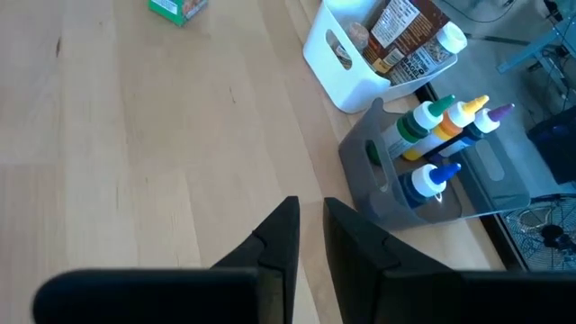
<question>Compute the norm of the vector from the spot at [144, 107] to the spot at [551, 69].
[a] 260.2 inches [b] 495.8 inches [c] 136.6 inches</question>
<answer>c</answer>
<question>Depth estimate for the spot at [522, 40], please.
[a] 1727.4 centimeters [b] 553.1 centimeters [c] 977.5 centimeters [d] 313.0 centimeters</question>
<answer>d</answer>
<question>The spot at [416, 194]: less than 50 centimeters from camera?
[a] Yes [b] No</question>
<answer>a</answer>
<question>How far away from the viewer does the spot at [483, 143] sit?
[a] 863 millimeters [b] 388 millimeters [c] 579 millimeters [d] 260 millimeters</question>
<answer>b</answer>
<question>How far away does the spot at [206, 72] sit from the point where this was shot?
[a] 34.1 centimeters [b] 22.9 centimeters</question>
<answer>a</answer>
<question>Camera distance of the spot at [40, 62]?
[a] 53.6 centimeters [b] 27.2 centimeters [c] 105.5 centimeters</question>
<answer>b</answer>
